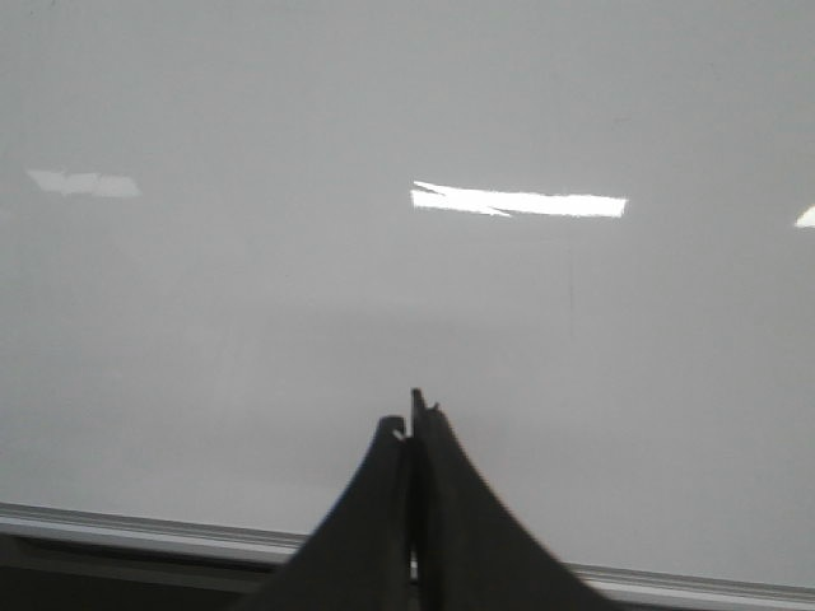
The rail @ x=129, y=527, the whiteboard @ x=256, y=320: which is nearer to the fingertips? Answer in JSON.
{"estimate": "whiteboard"}

